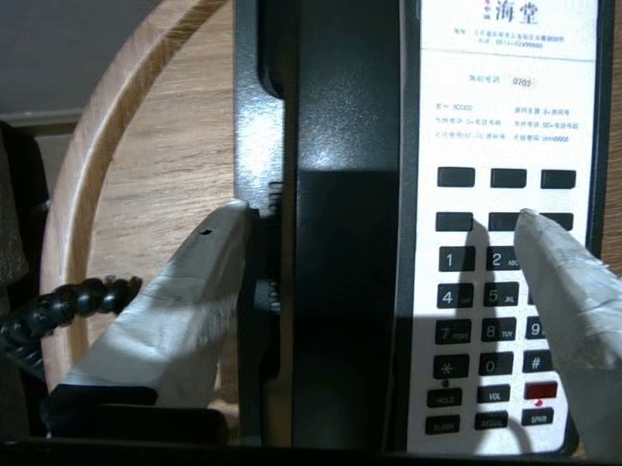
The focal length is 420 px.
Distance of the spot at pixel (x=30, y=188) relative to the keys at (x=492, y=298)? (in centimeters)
It's about 82.4 cm.
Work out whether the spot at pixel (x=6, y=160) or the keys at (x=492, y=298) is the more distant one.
The spot at pixel (x=6, y=160) is farther.
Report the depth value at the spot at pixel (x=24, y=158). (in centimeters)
Looks like 73.9 cm.
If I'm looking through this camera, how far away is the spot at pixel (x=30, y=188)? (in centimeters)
The depth is 74.8 cm.
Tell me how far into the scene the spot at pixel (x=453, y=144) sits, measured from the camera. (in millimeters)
About 128 mm from the camera.
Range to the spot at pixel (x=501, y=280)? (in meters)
0.124 m or so.
